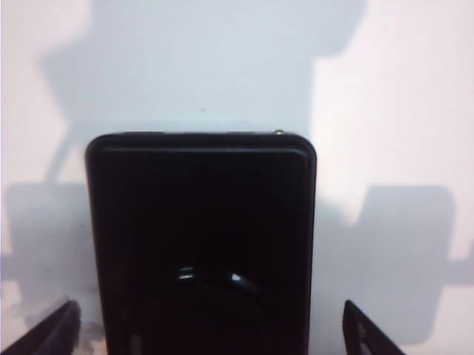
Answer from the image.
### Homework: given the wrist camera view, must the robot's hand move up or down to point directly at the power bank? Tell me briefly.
Up.

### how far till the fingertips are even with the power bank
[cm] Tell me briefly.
The power bank: 1.8 cm.

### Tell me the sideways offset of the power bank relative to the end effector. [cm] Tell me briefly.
0.4 cm left, approximately.

